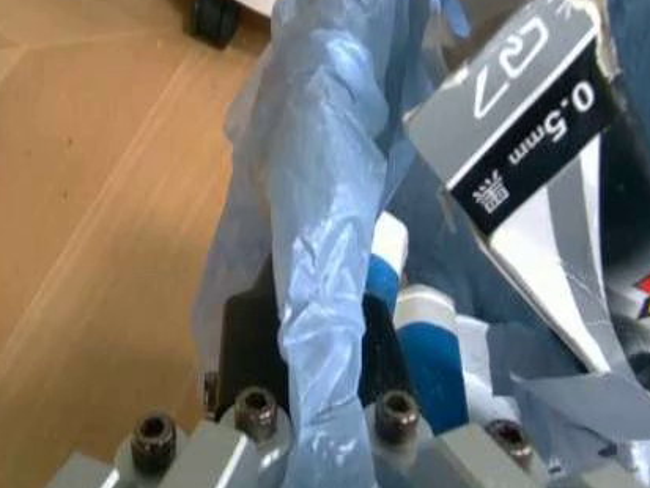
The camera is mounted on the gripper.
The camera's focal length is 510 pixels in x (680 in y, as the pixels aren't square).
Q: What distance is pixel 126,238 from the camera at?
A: roughly 0.462 m
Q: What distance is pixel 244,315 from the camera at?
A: roughly 0.119 m
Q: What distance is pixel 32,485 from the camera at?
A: roughly 0.353 m
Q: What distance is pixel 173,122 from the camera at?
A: roughly 0.534 m
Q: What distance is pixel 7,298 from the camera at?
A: roughly 0.403 m
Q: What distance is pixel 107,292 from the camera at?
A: roughly 0.435 m
